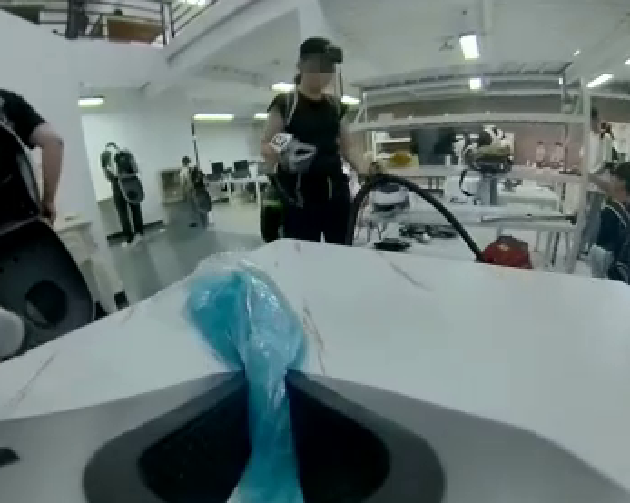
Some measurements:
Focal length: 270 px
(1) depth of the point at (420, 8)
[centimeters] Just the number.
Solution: 237.3
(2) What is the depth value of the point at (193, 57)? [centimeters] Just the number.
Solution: 283.3
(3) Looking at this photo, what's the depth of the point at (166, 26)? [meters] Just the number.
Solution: 3.014
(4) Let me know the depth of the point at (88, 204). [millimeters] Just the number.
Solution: 1467
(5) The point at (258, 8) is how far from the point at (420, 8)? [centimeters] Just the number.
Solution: 176.9
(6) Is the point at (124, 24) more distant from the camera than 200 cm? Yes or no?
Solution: yes
